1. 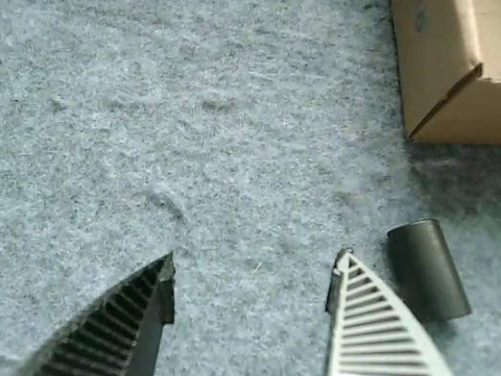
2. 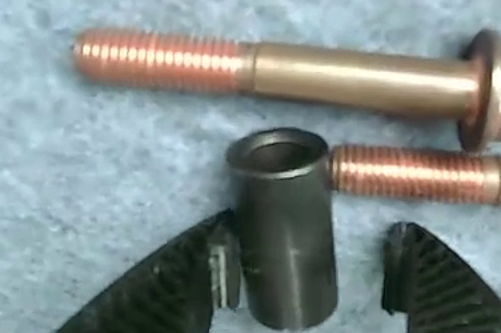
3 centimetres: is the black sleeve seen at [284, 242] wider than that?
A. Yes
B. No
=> B.
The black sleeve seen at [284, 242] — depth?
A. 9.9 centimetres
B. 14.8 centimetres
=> A.
